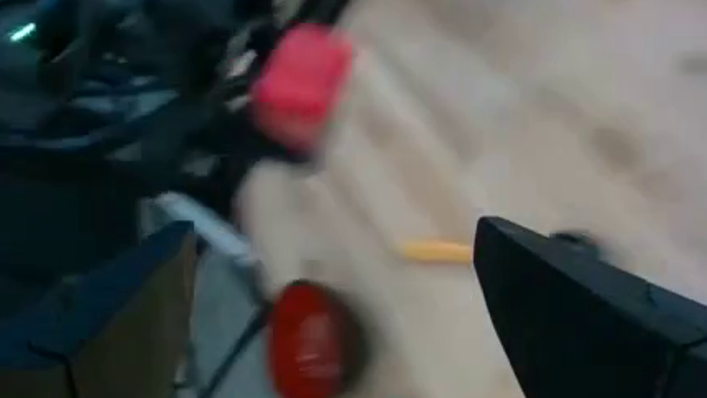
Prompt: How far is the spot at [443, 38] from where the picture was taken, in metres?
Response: I'd estimate 0.498 m.

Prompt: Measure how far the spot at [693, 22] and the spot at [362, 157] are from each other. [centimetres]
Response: They're about 30.2 cm apart.

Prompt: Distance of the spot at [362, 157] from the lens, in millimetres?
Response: It's 560 mm away.

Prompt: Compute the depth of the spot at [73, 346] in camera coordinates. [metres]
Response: Maybe 0.059 m.

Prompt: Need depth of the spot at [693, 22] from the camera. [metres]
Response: Somewhere near 0.343 m.

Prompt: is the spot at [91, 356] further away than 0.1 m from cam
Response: No.

